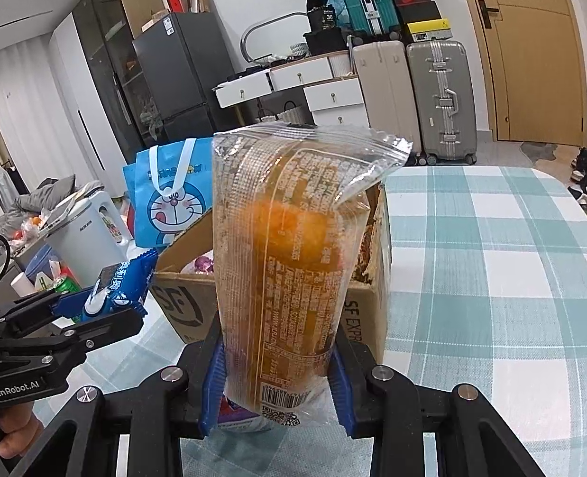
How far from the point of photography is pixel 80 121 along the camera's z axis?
2769 mm

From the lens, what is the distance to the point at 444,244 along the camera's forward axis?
1.168 ft

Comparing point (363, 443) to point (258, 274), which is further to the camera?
point (363, 443)

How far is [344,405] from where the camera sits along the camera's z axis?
7.4 cm

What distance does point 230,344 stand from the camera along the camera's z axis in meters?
0.101

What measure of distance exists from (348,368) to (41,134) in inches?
170.28

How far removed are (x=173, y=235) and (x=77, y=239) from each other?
0.265 meters

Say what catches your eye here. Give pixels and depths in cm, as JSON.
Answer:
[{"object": "orange cake bag", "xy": [286, 261], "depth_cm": 8.1}]

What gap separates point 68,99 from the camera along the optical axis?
103.65 inches

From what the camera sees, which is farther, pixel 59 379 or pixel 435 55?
pixel 435 55

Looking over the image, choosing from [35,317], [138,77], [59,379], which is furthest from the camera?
[138,77]

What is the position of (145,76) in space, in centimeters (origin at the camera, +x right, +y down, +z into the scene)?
(-130.4, -148.1, 207.9)

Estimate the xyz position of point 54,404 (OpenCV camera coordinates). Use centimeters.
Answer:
(-32.5, 22.9, 24.7)

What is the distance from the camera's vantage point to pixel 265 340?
93 millimetres

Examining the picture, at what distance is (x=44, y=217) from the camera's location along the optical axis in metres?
1.158

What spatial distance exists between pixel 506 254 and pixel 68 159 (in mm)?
4345

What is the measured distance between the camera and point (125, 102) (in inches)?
96.35

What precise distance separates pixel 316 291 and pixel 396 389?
1.46 inches
